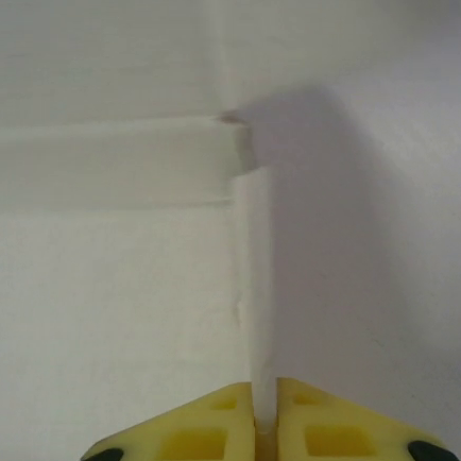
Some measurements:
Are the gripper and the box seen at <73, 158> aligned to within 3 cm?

Nope

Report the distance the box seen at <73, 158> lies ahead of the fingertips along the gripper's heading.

4.9 cm

